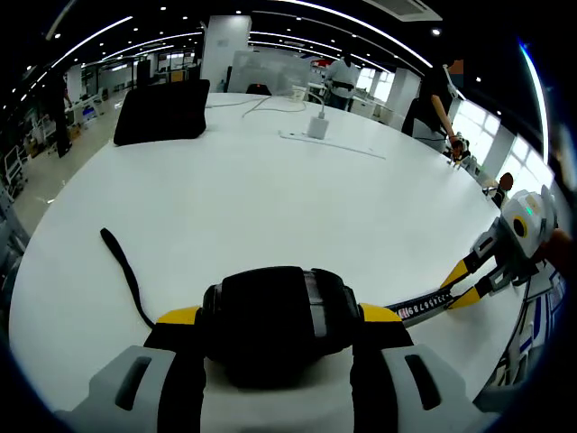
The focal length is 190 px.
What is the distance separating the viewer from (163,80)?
3.250 m

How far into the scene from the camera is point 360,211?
26.7 centimetres

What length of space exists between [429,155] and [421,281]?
0.958 metres

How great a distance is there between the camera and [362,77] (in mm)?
4649

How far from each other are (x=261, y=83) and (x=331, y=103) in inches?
70.58

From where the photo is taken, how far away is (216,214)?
0.214 meters

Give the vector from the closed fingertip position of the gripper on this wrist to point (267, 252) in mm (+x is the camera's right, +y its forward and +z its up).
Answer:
(-20, 76, 26)

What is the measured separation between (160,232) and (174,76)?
560.4 centimetres

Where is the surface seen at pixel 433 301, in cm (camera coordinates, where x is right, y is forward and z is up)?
(17.9, 15.9, -9.7)

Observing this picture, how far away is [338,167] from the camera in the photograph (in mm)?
353

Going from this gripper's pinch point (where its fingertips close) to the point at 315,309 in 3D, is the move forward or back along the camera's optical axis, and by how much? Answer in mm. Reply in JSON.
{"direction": "back", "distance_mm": 46}

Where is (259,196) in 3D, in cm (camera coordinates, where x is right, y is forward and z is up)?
(-3.2, 24.9, 3.2)

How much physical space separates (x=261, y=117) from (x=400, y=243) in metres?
0.493

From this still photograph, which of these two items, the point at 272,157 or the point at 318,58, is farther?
the point at 318,58

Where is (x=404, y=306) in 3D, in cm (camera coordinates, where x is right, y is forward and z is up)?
(12.6, 15.4, -8.9)

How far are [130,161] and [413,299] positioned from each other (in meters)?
0.491

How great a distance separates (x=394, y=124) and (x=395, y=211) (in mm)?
5660

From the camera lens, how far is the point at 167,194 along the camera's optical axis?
0.222 meters

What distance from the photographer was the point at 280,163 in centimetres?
31.9

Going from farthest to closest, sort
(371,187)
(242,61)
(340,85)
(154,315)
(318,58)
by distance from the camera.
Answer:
(318,58) > (340,85) > (242,61) > (371,187) > (154,315)

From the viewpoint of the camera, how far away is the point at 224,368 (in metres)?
0.106

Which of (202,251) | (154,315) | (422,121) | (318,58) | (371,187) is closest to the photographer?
(154,315)

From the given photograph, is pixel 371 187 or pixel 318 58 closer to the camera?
pixel 371 187

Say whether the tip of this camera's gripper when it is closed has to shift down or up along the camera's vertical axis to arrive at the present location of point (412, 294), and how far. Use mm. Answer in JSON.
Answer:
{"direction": "down", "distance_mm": 31}

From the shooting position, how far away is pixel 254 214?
225 millimetres

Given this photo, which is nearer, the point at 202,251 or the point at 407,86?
the point at 202,251

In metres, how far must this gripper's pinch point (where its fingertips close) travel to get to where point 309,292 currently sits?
0.050
